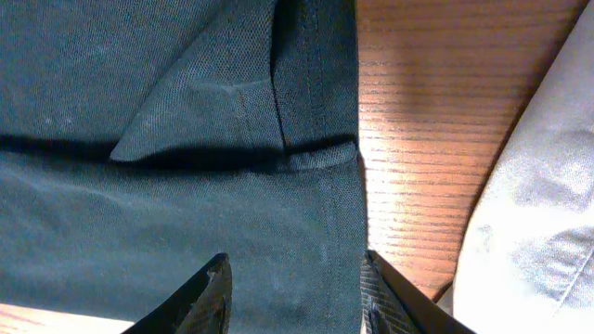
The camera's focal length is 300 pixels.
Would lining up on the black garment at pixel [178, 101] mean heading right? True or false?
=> false
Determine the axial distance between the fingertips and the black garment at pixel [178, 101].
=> 5.9 centimeters
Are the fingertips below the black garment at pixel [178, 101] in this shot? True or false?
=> true
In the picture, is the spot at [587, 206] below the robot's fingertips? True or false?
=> false
